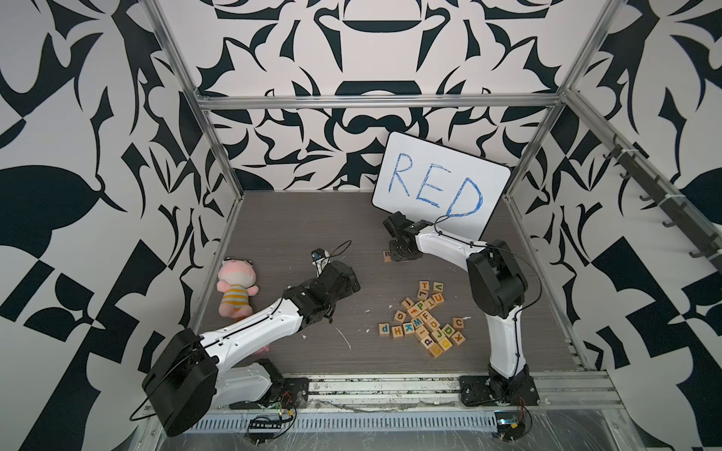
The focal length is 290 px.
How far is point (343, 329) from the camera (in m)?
0.87
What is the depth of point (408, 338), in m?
0.84
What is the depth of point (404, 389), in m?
0.77
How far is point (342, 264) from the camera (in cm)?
68.5
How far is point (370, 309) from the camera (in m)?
0.91
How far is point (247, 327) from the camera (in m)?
0.49
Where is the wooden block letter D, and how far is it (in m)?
(448, 330), 0.836 m
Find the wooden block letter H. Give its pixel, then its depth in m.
(397, 330), 0.835 m
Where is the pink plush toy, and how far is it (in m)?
(237, 277), 0.893 m
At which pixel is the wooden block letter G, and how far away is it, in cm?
(399, 317), 85.9 cm
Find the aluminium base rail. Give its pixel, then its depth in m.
(327, 394), 0.767 m
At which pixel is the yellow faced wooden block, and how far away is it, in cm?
(435, 349), 80.4 cm
